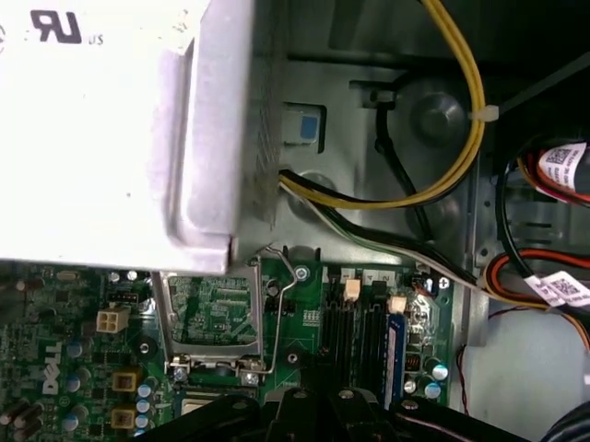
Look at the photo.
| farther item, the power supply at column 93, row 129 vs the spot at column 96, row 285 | the spot at column 96, row 285 |
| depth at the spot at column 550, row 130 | 5 inches |
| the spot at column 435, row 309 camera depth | 7 inches |
